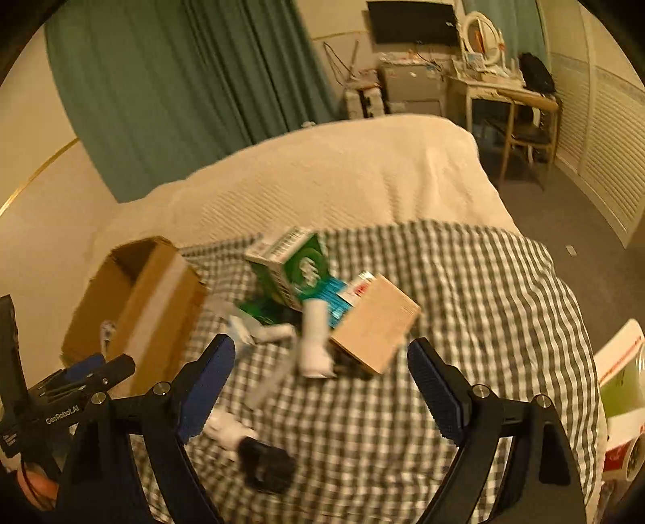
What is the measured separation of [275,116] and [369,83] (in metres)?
0.996

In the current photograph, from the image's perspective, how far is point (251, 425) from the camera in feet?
0.889

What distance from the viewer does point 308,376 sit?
275 millimetres

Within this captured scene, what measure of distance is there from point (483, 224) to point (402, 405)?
313 millimetres

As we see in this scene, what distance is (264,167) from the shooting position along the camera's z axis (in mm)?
535

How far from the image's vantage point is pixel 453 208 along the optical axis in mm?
395

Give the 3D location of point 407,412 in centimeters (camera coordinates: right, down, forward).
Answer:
(9.4, 15.6, 23.1)

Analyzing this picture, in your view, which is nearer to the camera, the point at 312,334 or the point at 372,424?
the point at 372,424

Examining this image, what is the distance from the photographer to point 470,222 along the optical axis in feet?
1.211

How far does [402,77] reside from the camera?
1.316m

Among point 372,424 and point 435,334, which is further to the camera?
point 435,334

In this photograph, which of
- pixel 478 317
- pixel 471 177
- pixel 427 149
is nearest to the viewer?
pixel 478 317

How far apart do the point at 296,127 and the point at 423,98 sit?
1212mm

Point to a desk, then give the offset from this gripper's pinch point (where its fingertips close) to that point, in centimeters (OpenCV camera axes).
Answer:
(481, 88), offset (115.4, -135.4, 102.7)

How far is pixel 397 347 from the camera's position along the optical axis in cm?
29.2

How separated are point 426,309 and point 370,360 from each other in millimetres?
104

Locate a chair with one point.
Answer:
(528, 137)

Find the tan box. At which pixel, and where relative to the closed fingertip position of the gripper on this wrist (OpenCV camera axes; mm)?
(375,323), offset (60, 24, 149)

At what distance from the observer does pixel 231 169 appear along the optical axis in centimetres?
59.0

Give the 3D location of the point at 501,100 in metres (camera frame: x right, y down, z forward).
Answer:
(1.332, -1.265, 1.153)
